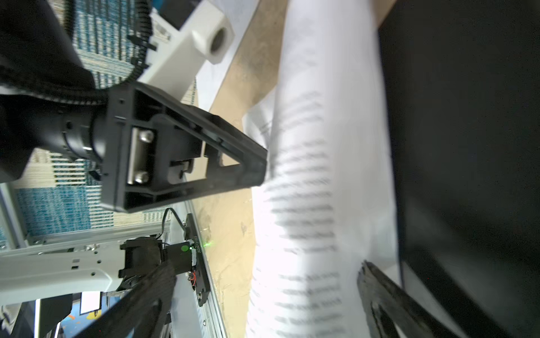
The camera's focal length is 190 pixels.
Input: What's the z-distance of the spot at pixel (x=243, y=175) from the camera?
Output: 12.4 centimeters.
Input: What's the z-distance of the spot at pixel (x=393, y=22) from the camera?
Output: 11.3 centimeters.
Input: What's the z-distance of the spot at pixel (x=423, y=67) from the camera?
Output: 10.0 centimeters.
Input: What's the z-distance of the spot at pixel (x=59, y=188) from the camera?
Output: 53.3 centimeters.
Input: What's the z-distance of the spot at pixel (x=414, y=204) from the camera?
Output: 10.2 centimeters.
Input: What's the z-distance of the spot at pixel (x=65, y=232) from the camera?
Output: 60.5 centimeters.
